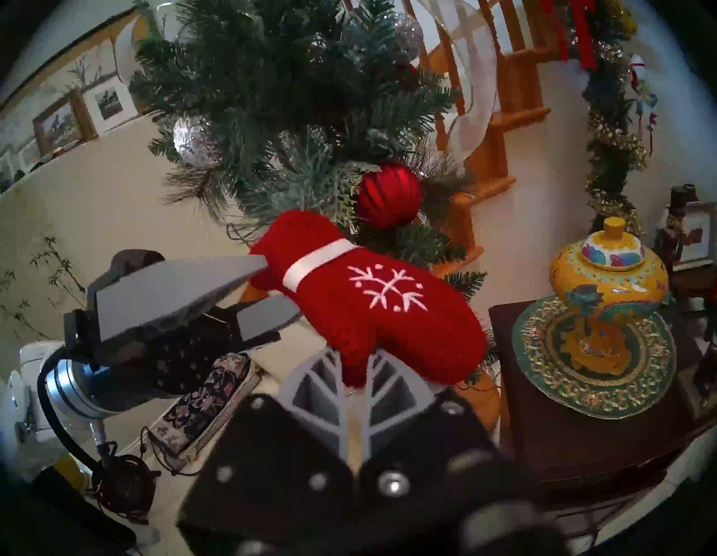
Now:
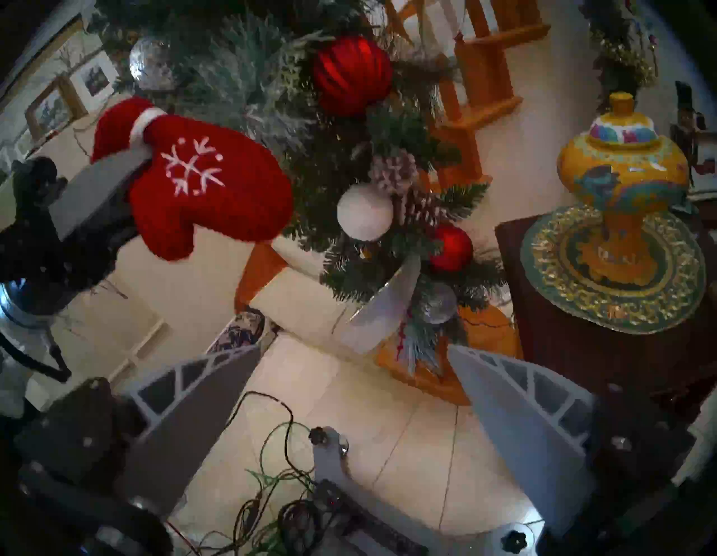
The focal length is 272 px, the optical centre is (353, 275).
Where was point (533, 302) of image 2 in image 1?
[520, 382]
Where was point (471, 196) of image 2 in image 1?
[470, 284]
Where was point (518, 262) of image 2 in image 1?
[510, 346]
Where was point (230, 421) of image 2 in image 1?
hidden
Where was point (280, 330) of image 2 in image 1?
[265, 374]
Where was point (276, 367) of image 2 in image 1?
hidden
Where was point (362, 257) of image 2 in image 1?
hidden
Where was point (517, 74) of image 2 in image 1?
[513, 156]
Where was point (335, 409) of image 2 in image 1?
hidden
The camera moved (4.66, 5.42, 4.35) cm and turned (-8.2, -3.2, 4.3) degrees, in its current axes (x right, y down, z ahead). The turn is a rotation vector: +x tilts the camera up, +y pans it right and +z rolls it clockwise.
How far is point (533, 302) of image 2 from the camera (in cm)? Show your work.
Same point in image 1: (520, 382)
Lens distortion: too large to triangulate
Estimated depth ≈ 32.3 cm
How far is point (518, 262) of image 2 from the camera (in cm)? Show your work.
Same point in image 1: (510, 346)
Lens distortion: too large to triangulate
Estimated depth ≈ 37.5 cm
